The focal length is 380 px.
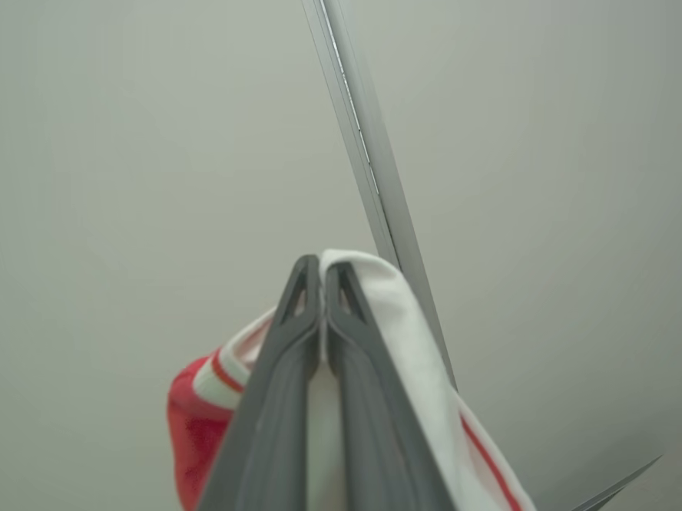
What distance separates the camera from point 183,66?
0.493m

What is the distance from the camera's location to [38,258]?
466mm

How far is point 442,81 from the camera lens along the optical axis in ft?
1.777

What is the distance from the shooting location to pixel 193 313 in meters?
0.526

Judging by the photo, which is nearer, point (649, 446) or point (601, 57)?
point (601, 57)

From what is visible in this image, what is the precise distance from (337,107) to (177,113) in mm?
228

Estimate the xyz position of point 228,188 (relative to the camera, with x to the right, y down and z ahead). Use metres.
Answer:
(-0.160, -0.096, 0.525)

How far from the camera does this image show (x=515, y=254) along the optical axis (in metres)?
0.603

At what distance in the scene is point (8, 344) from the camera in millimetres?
463

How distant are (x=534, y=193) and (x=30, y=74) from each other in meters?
0.728

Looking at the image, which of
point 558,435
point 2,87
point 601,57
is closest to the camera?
point 2,87

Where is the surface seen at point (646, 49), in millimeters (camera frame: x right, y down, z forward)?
(505, -341, 596)

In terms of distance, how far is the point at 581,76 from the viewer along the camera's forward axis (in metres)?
0.582

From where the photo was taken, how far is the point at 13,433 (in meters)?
0.471

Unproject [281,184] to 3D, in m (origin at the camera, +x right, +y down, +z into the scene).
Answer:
(-0.088, -0.105, 0.545)

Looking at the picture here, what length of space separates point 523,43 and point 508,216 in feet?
0.872

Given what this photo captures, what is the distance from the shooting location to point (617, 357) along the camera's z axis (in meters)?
0.673

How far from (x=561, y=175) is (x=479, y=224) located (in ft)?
0.523

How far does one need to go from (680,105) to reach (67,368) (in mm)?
1040

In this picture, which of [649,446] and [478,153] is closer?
[478,153]

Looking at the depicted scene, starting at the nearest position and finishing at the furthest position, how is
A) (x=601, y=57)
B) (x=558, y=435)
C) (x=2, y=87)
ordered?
(x=2, y=87) < (x=601, y=57) < (x=558, y=435)

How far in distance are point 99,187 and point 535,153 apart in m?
0.636

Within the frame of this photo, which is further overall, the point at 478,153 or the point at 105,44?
the point at 478,153
